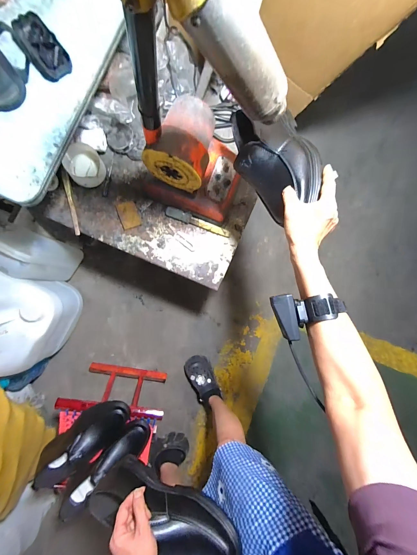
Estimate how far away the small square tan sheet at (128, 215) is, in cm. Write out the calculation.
Edges: (124, 201), (133, 228)
Physical size parallel to the image plane ≈ 7.8 cm
Size in pixels = sqrt((133 - 124)^2 + (228 - 201)^2) = 28 px
Focal length ≈ 240 px
Depth = focal length * physical size / size in pixels = 240 * 7.8 / 28 = 66.9 cm
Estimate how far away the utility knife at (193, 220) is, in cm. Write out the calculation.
Edges: (165, 210), (229, 233)
Physical size parallel to the image plane ≈ 19.2 cm
Size in pixels = sqrt((229 - 165)^2 + (233 - 210)^2) = 68 px
Depth = focal length * physical size / size in pixels = 240 * 19.2 / 68 = 67.8 cm
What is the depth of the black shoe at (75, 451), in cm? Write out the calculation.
Edges: (32, 485), (128, 406)
Physical size parallel to the image plane ≈ 34.8 cm
Size in pixels = sqrt((128 - 32)^2 + (485 - 406)^2) = 124 px
Depth = focal length * physical size / size in pixels = 240 * 34.8 / 124 = 67.4 cm
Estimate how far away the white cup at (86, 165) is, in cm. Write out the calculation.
Edges: (69, 145), (99, 185)
Physical size parallel to the image plane ≈ 12.8 cm
Size in pixels = sqrt((99 - 69)^2 + (185 - 145)^2) = 50 px
Depth = focal length * physical size / size in pixels = 240 * 12.8 / 50 = 61.4 cm
